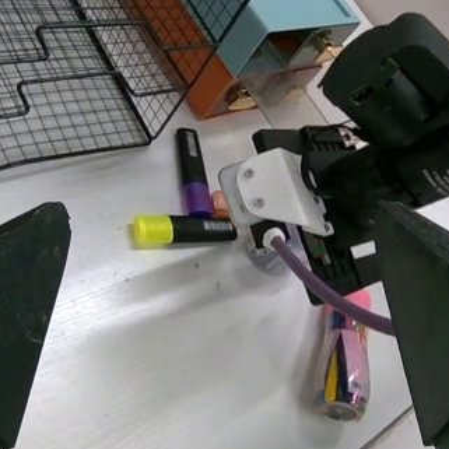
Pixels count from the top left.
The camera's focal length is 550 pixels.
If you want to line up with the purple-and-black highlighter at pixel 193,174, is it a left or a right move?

left

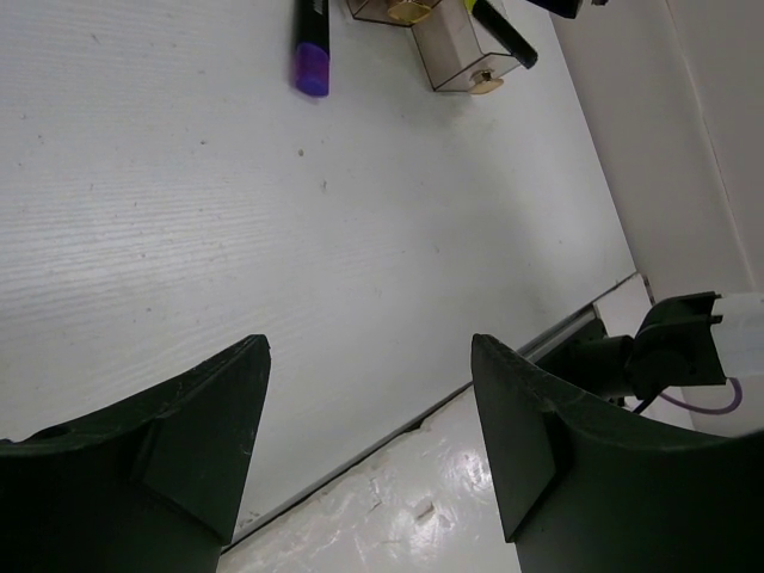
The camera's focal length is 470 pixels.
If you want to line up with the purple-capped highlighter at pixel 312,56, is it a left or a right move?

left

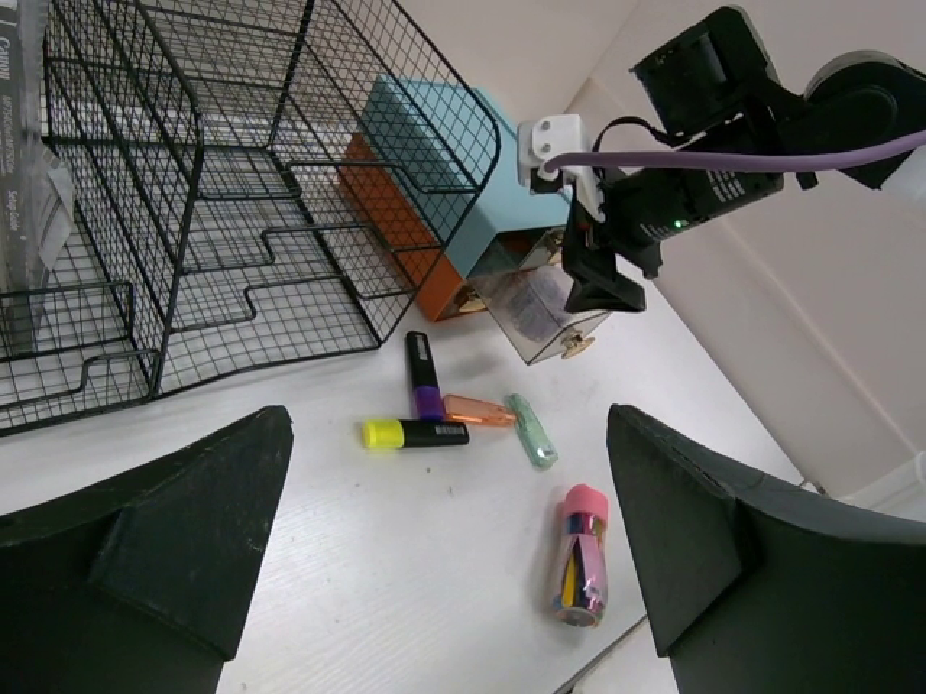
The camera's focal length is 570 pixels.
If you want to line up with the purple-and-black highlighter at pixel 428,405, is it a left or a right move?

left

